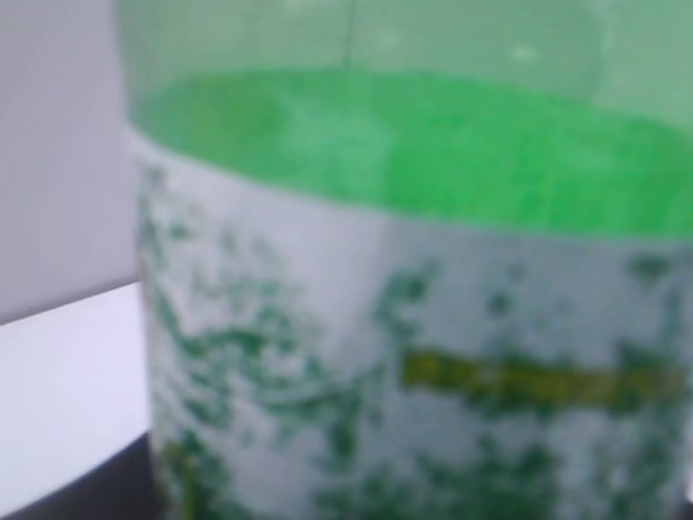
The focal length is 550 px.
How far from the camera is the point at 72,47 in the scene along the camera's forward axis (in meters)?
0.273

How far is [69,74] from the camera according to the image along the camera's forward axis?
276mm

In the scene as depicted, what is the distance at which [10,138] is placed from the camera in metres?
0.268

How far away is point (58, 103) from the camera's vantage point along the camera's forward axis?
0.278 meters

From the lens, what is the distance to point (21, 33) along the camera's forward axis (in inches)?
9.96

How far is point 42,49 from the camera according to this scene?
0.859 ft

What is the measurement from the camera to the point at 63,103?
280 mm

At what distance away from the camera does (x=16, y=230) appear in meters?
0.288
